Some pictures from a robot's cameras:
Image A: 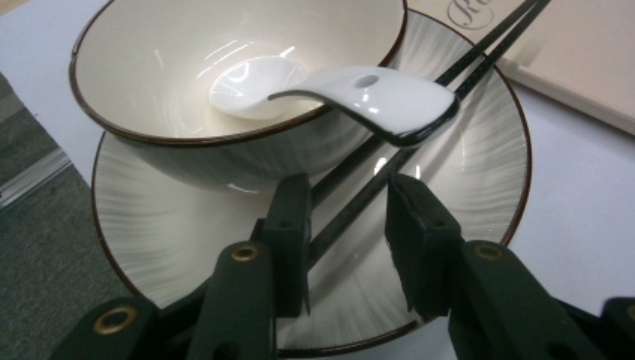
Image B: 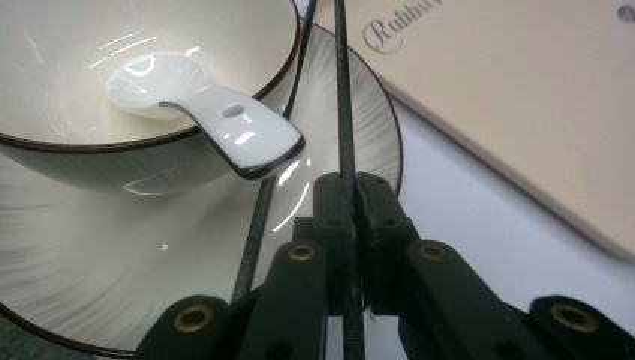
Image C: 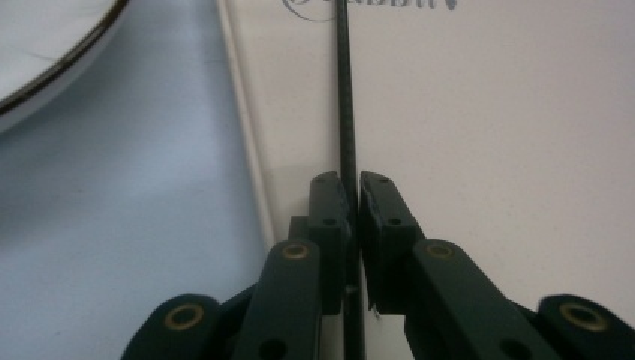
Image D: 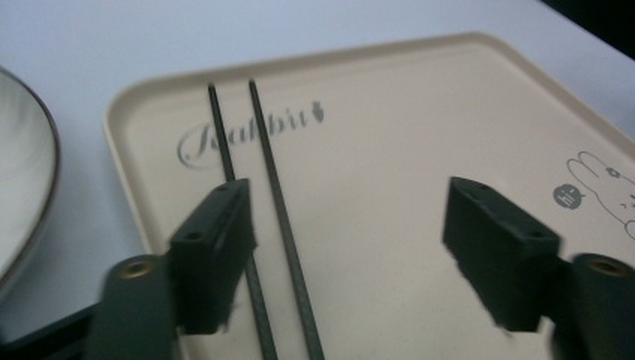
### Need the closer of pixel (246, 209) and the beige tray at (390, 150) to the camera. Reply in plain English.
The closer one is pixel (246, 209).

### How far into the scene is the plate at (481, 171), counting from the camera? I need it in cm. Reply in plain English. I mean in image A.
Looks like 13.6 centimeters.

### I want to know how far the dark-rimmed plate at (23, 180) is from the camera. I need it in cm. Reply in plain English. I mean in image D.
About 13.7 centimeters from the camera.

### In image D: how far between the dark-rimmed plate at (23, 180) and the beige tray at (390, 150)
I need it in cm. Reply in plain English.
roughly 19.3 centimeters

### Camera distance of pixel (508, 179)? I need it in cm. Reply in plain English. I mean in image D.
Depth: 23.1 centimeters.

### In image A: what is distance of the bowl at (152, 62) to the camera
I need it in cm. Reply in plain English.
Roughly 13.8 centimeters from the viewpoint.

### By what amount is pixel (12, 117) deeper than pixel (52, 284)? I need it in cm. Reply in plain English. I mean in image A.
Pixel (12, 117) sits 25.2 centimeters further back.

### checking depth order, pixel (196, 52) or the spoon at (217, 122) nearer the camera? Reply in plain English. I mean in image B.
Going with the spoon at (217, 122).

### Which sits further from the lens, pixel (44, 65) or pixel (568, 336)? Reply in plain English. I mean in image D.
My answer is pixel (44, 65).

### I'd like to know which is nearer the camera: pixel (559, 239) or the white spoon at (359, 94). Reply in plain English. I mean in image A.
the white spoon at (359, 94)

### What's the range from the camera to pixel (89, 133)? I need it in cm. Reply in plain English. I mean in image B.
That's 13.7 centimeters.

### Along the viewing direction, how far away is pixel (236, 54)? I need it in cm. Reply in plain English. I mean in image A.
Looks like 15.6 centimeters.

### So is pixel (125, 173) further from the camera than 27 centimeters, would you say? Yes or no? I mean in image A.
No

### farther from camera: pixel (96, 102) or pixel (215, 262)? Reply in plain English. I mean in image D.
The more distant is pixel (96, 102).

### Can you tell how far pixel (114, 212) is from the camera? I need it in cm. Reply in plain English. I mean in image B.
It's about 14.4 centimeters away.

